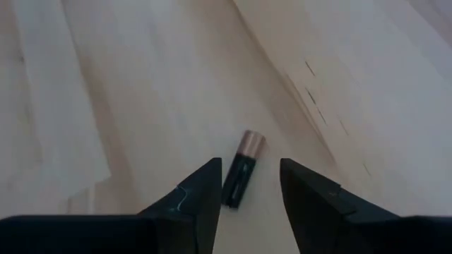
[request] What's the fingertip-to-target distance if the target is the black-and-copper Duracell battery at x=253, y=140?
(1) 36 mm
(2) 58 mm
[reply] 1
